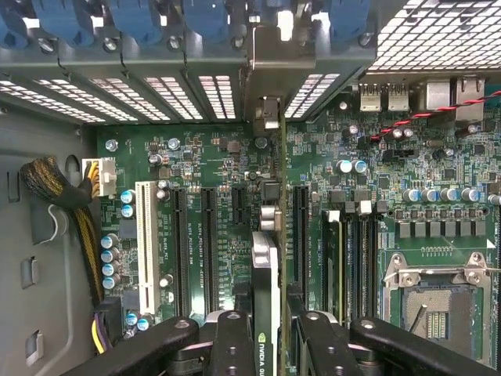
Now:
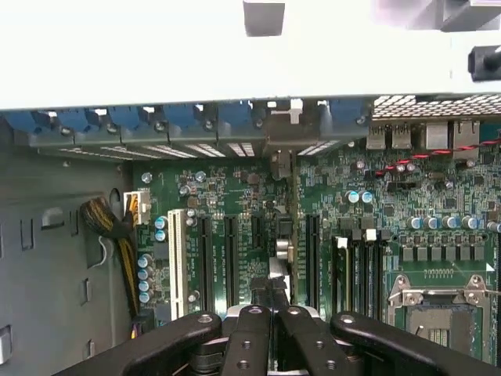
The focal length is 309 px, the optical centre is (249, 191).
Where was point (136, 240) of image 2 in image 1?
[99, 217]
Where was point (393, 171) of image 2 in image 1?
[389, 136]
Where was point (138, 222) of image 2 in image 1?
[100, 193]
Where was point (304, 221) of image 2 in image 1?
[292, 194]
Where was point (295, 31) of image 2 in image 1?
out of view
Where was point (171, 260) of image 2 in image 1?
[140, 239]
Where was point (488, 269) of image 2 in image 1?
[488, 245]
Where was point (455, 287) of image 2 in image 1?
[454, 265]
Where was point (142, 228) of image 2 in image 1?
[107, 203]
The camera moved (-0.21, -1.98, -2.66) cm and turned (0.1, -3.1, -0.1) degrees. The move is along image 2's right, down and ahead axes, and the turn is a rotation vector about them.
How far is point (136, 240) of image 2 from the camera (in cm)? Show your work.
Same point in image 1: (99, 217)
Lens distortion: small
Corrected for the turn = (99, 217) rotated by (-0.1, 3.1, 0.1) degrees = (119, 217)
Shift in y = 217 - 240 = -23 px
Pixels from centre = 217 - 191 = 26 px
Depth = (focal length * move down - pixels from centre * move ahead) / shift = (309 * (-1.98) - 26 * (-2.66)) / (-23) = (-611.82 - (-69.16)) / (-23) = -542.66 / (-23) = 23.6 cm
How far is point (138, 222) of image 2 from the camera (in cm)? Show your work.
Same point in image 1: (100, 193)
Lens distortion: small
Corrected for the turn = (100, 193) rotated by (-0.1, 3.1, 0.1) degrees = (120, 193)
Shift in y = 193 - 222 = -29 px
Pixels from centre = 193 - 191 = 2 px
Depth = (focal length * move down - pixels from centre * move ahead) / shift = (309 * (-1.98) - 2 * (-2.66)) / (-29) = (-611.82 - (-5.32)) / (-29) = -606.5 / (-29) = 20.9 cm
